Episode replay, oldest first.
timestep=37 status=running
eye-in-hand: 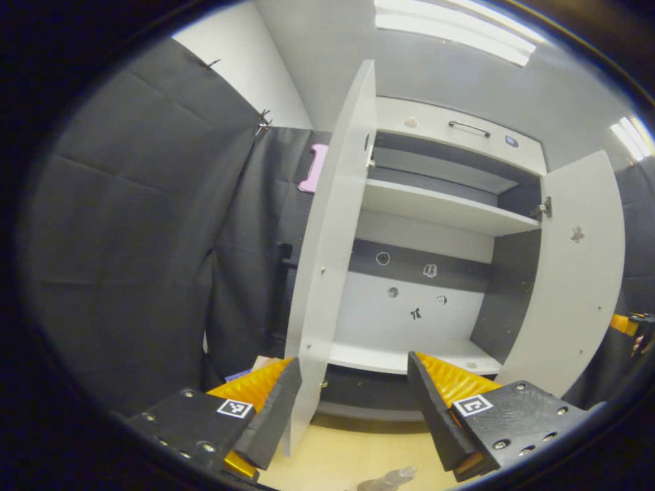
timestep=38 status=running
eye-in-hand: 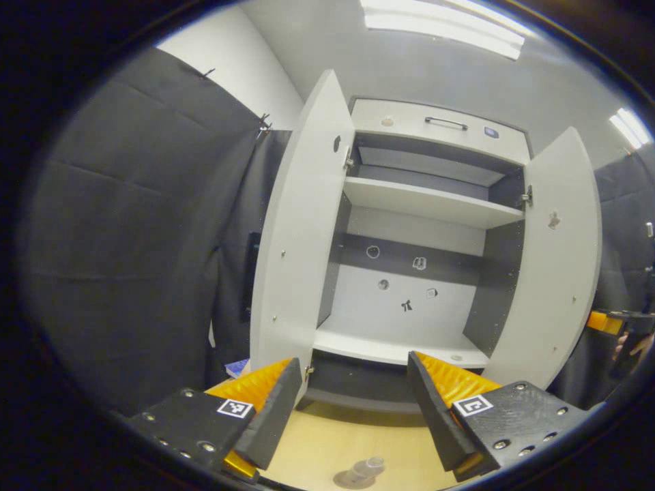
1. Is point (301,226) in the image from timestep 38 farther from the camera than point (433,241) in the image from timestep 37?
Nope
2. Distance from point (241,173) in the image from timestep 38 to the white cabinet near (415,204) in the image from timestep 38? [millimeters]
995mm
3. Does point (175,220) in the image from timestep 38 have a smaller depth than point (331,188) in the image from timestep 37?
Nope
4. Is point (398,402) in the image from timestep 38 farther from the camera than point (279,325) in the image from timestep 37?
Nope
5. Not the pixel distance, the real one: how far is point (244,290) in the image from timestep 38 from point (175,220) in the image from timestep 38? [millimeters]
539mm
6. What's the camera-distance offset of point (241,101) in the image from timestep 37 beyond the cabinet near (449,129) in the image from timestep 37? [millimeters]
503mm
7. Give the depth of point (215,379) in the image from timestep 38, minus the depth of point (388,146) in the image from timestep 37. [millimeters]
464mm
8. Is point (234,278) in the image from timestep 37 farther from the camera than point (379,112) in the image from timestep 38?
Yep
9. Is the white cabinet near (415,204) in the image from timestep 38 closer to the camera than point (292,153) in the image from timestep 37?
Yep
